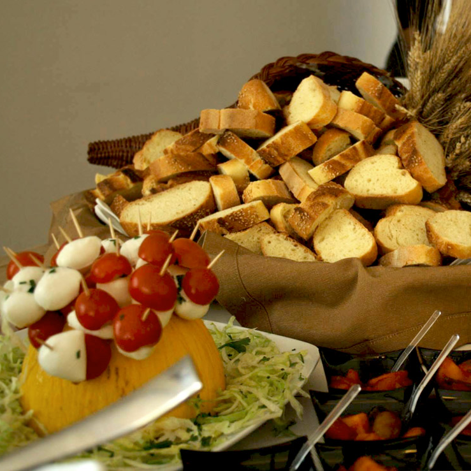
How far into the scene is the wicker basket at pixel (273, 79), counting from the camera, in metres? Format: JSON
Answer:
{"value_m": 1.197}
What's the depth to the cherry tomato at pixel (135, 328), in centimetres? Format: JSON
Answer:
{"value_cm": 63.9}
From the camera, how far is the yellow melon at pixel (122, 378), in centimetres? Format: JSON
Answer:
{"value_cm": 66.5}
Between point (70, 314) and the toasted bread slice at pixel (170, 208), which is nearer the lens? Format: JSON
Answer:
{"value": "point (70, 314)"}
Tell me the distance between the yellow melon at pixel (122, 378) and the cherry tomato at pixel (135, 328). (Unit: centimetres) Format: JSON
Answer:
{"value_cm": 4.8}
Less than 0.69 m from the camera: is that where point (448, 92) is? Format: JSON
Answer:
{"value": false}
